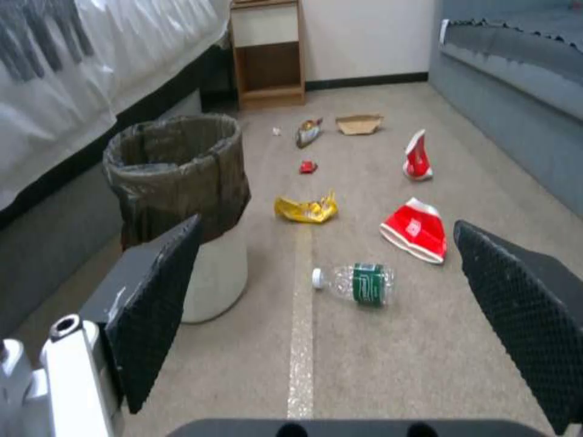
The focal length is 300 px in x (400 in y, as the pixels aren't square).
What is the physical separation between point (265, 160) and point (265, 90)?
29.86 inches

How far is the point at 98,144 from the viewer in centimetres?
75.4

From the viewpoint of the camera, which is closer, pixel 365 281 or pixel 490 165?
pixel 365 281

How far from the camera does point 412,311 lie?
0.551m

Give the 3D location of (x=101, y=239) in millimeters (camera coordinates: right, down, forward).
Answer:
(-524, 38, 818)

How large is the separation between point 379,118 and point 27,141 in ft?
3.870

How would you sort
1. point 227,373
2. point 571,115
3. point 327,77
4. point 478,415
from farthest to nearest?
point 327,77 > point 571,115 > point 227,373 > point 478,415

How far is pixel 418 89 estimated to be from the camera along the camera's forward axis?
178.6 cm

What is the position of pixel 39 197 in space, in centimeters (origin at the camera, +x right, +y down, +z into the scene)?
(-51.3, -3.6, 60.2)

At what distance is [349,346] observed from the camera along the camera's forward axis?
511mm

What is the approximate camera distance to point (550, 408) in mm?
77

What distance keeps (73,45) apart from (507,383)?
35.82 inches

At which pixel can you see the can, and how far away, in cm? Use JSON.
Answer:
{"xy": [182, 207], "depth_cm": 46.7}

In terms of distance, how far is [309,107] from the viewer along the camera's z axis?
5.566 ft

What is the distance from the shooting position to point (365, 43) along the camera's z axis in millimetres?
1870

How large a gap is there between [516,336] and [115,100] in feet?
2.902

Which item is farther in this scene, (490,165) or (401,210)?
(490,165)

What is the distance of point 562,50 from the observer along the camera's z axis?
2.473ft
